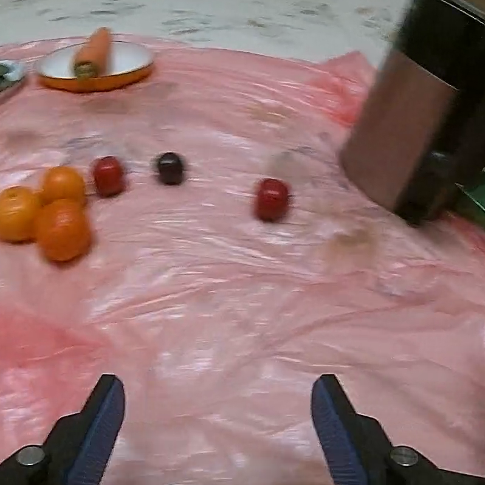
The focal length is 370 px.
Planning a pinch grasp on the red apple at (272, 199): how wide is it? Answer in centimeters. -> 2.9 cm
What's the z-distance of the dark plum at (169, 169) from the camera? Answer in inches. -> 12.0 in
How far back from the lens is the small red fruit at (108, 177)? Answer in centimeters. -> 28.7 cm
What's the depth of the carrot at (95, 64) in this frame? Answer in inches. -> 15.4 in
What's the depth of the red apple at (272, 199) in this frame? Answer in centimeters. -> 28.4 cm
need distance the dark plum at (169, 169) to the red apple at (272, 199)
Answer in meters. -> 0.092 m
